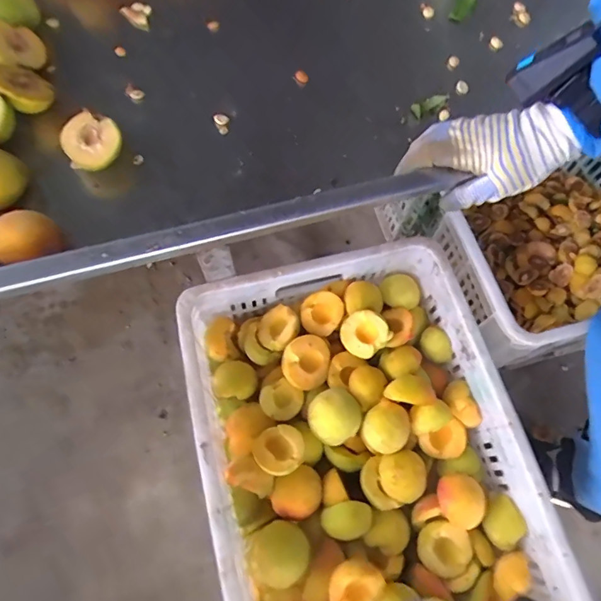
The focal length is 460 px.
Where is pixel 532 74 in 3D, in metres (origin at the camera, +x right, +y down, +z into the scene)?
(0.194, -0.189, 0.383)

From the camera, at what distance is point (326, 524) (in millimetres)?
530

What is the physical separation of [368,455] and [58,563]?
45.9cm

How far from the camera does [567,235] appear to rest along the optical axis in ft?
2.332

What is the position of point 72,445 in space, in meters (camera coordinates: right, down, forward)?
(-0.353, 0.225, 0.708)

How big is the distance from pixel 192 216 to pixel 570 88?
361mm

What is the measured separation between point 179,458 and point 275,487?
0.816ft

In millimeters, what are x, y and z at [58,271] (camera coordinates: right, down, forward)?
(-204, -24, 386)

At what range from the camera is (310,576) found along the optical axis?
525 mm

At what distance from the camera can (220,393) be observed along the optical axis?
0.596 m

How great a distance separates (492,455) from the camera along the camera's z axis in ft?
1.878

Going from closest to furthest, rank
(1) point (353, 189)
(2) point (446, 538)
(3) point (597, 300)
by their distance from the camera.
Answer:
(1) point (353, 189)
(2) point (446, 538)
(3) point (597, 300)

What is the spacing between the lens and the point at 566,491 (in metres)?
0.609

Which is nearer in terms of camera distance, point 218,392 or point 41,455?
point 218,392

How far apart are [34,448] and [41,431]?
1.06 inches

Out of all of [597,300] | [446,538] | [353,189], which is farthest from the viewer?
[597,300]

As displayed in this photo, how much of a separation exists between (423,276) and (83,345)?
612 mm

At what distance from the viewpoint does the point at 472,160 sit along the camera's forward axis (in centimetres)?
43.0

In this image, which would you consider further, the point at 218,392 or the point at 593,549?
the point at 593,549

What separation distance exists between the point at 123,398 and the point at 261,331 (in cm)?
29.5

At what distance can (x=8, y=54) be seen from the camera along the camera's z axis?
494mm

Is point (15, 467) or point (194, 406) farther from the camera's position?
point (15, 467)

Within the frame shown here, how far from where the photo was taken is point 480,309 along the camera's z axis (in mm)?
642
